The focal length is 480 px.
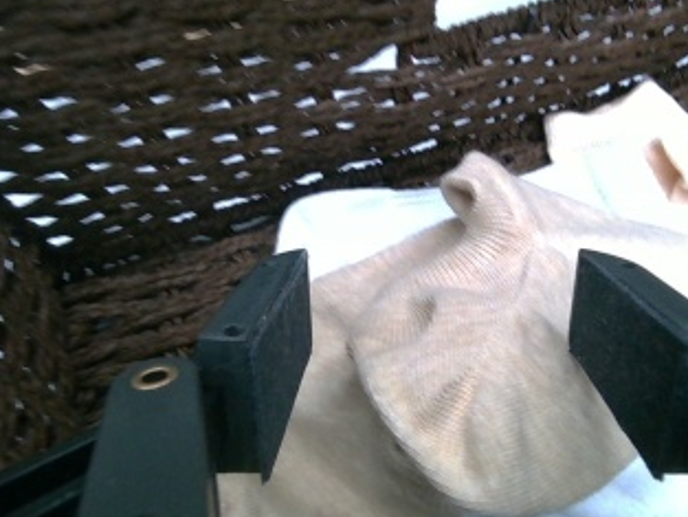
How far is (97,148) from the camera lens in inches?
5.93

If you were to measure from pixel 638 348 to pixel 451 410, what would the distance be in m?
0.039

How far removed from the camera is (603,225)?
0.125 m

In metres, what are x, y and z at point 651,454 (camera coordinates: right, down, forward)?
(0.046, 0.030, 0.067)

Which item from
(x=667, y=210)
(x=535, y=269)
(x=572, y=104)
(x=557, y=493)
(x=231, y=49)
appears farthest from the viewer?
(x=572, y=104)

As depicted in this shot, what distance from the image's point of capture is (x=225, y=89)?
148 millimetres

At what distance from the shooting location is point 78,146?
14.8 centimetres

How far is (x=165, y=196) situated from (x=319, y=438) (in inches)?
3.92

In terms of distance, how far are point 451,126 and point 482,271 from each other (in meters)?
0.094

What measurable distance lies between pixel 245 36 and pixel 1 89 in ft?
0.204

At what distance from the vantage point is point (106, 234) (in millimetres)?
180

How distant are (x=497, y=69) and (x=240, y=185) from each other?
0.107 meters

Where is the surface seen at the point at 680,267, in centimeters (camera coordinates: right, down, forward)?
(8.7, 0.2, 11.4)

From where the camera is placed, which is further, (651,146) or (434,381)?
(651,146)

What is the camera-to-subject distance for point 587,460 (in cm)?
9.1

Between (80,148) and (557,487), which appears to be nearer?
(557,487)

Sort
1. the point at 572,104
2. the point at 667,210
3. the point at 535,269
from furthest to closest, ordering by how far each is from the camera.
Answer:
1. the point at 572,104
2. the point at 667,210
3. the point at 535,269

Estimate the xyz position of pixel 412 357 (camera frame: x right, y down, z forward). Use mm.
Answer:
(15, 22, 104)

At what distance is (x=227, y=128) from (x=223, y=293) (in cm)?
5.9

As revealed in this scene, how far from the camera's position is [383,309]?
12.4 cm

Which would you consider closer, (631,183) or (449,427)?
(449,427)

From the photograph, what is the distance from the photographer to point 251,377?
2.80 inches

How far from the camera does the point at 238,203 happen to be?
0.637 ft
